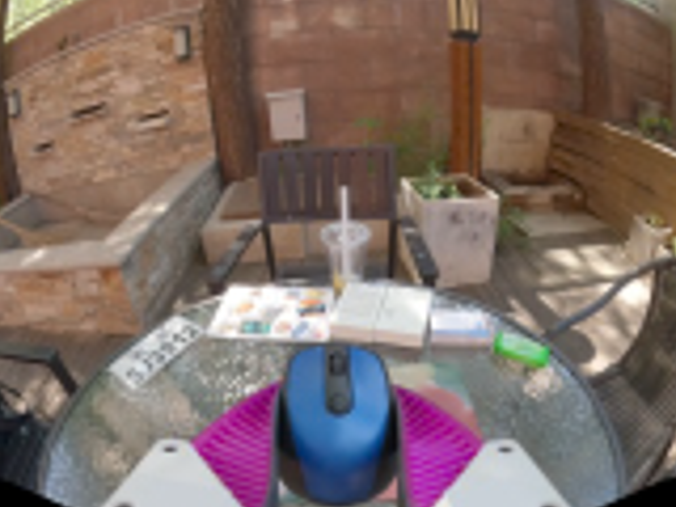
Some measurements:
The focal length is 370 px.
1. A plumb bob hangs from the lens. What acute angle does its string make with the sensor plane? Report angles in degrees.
29
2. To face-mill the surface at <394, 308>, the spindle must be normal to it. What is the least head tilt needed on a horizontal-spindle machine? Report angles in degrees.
89
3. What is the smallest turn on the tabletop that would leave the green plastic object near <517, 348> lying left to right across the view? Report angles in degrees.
36
